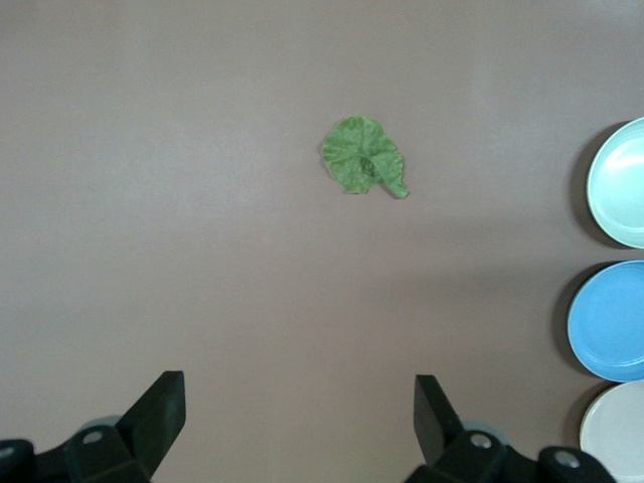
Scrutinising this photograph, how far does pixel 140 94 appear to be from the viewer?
1.938ft

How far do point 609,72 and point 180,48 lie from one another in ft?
2.111

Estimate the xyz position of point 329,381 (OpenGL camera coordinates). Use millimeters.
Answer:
(7, -223, -639)

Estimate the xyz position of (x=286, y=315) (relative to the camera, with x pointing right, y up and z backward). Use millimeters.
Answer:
(-62, -112, -628)

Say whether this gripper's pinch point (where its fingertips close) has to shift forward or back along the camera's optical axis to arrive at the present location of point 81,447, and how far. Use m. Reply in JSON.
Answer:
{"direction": "back", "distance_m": 0.060}

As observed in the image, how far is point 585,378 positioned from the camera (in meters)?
0.634

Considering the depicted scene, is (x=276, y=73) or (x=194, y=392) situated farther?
(x=194, y=392)

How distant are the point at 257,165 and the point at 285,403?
0.389m

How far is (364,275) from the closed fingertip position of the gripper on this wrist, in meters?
0.461

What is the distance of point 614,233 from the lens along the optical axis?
589 millimetres

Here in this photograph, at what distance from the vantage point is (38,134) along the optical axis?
23.59 inches

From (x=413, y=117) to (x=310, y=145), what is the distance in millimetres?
161

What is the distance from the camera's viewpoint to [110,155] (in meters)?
0.602

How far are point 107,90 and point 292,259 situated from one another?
0.383 meters

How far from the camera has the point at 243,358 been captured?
25.06 inches

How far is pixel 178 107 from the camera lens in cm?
59.2

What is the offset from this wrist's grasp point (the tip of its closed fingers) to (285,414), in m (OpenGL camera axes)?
(-0.056, -0.218, -0.482)

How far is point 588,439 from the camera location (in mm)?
626

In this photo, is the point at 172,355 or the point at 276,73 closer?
the point at 276,73

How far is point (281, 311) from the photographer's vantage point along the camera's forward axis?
2.056 ft

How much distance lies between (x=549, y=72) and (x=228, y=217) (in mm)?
534

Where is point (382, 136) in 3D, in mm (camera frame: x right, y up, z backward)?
(87, 165, -586)

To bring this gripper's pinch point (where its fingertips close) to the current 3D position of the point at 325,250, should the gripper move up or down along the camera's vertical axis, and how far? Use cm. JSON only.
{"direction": "up", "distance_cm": 5.6}

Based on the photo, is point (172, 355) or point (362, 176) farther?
point (172, 355)

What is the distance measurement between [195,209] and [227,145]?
0.112m
